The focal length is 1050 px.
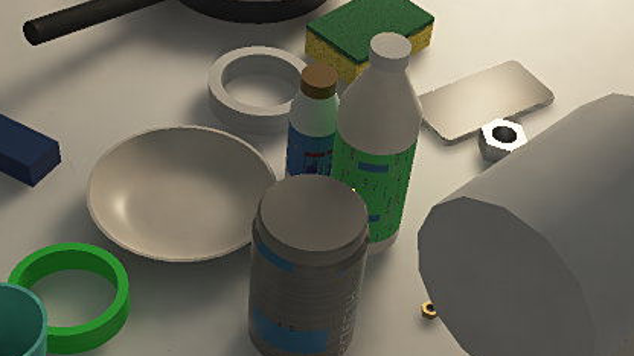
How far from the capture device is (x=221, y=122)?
0.986 metres

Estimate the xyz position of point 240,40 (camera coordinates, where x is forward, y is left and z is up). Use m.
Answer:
(1.073, 0.077, 0.137)

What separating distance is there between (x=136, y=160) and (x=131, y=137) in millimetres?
20

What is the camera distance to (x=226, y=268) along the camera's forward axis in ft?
2.829

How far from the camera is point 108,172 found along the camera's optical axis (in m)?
0.902

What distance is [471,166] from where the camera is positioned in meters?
0.971

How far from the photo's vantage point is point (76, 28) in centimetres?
97.8

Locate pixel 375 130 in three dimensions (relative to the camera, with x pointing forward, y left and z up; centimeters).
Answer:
(78.7, -4.4, 3.5)

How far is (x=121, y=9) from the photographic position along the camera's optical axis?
101.3 centimetres

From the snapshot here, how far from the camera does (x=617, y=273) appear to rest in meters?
0.411

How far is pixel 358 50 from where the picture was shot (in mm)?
1019
